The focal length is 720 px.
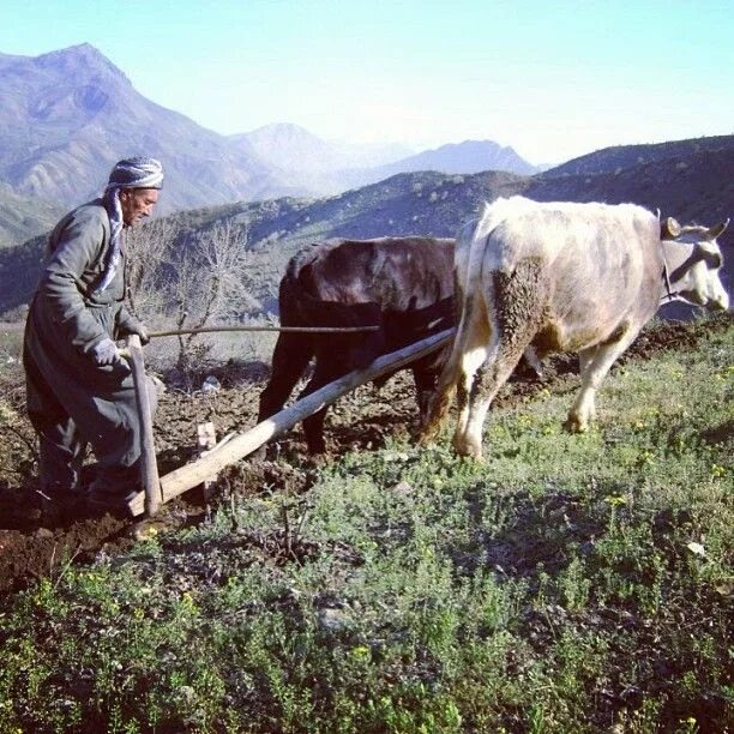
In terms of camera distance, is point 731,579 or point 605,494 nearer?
point 731,579

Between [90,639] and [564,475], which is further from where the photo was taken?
[564,475]

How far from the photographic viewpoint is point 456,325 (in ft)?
20.5

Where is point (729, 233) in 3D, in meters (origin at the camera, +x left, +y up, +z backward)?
(-13.63, 5.02, -27.08)

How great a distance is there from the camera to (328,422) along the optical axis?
7531 millimetres

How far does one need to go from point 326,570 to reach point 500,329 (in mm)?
2349

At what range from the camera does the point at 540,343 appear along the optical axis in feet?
19.3

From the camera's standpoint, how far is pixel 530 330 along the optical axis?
5.44 m

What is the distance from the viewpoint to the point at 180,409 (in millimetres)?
9539

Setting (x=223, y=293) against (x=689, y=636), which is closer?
(x=689, y=636)

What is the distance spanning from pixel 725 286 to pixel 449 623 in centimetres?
2364

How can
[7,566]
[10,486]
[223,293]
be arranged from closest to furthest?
[7,566], [10,486], [223,293]

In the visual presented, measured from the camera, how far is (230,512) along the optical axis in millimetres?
4586

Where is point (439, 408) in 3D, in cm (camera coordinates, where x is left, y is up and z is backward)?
(-60, -34, -596)

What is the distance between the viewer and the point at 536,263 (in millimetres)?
5266

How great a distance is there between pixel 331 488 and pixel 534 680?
223 centimetres

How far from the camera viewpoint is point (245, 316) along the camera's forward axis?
29.6 m

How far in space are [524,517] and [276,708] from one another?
194 centimetres

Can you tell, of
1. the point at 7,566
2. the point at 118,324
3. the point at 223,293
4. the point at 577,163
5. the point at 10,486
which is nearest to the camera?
the point at 7,566

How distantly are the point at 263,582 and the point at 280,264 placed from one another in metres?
39.1

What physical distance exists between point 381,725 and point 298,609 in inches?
31.5

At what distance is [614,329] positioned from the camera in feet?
20.5

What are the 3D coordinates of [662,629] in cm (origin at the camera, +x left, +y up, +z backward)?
(-131, -116, -320)
